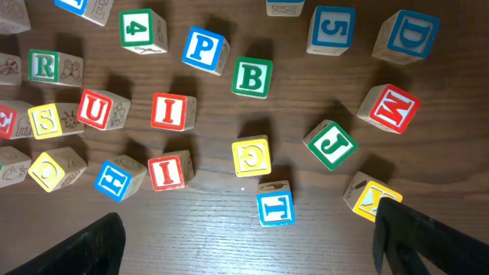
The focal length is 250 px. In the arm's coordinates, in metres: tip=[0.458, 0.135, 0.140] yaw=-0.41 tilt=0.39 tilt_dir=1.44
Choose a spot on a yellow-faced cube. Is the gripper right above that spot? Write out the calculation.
Yellow-faced cube: pixel (250, 147)
Spot straight below the gripper: (258, 170)
Gap right in the picture ≈ -0.007 m
Gap up in the picture ≈ 0.019 m
Picture right, in the arm's axes = (cos(yaw), sin(yaw)) = (cos(-0.41), sin(-0.41)) = (0.917, -0.399)
Picture up, in the arm's axes = (-sin(yaw), cos(yaw)) = (0.399, 0.917)
Move = gap right × picture right + gap up × picture up = -0.007 × (0.917, -0.399) + 0.019 × (0.399, 0.917) = (0.001, 0.020) m
Target = tip + move = (0.458, 0.135) + (0.001, 0.020) = (0.459, 0.155) m
Distance to move = √(0.001² + 0.020²) = 0.02002 m
Lined up (within 0.02 m)? 0.02002 ≥ 0.02, so no
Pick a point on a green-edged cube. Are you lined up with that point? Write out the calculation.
Green-edged cube: pixel (252, 77)
Spot straight below the gripper: (258, 170)
Gap right in the picture ≈ -0.005 m
Gap up in the picture ≈ 0.076 m
Picture right, in the arm's axes = (cos(yaw), sin(yaw)) = (cos(-0.41), sin(-0.41)) = (0.917, -0.399)
Picture up, in the arm's axes = (-sin(yaw), cos(yaw)) = (0.399, 0.917)
Move = gap right × picture right + gap up × picture up = -0.005 × (0.917, -0.399) + 0.076 × (0.399, 0.917) = (0.026, 0.072) m
Target = tip + move = (0.458, 0.135) + (0.026, 0.072) = (0.484, 0.207) m
Distance to move = √(0.026² + 0.072²) = 0.077 m
Lined up (within 0.02 m)? 0.077 ≥ 0.02, so no
